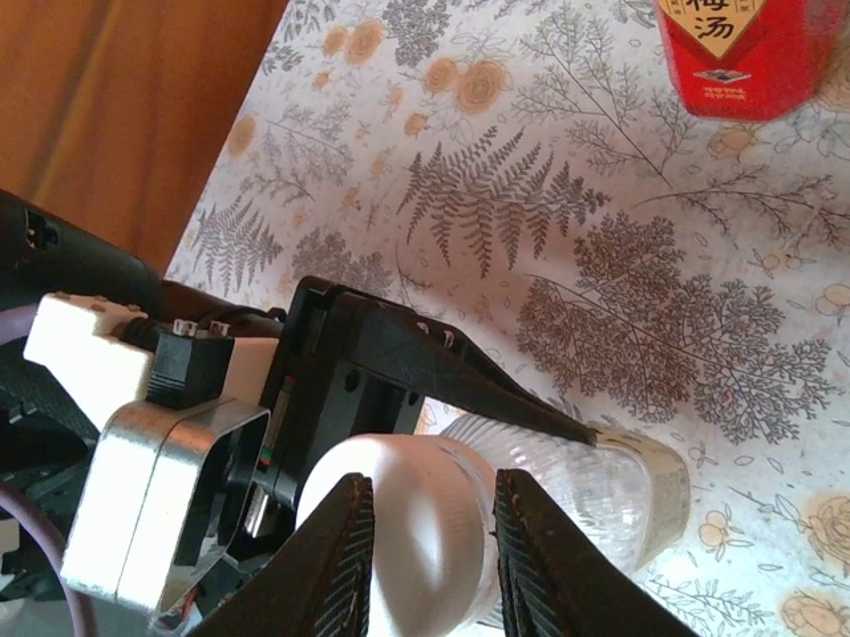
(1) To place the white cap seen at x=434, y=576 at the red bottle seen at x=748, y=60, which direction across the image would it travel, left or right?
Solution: right
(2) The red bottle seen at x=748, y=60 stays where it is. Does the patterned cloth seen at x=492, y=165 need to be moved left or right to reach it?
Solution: right
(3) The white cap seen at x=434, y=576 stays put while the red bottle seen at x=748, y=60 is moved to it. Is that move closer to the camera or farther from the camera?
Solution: closer
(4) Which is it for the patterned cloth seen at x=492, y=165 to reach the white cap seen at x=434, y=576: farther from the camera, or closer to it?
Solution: closer
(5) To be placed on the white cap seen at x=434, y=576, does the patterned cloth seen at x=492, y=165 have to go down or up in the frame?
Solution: down
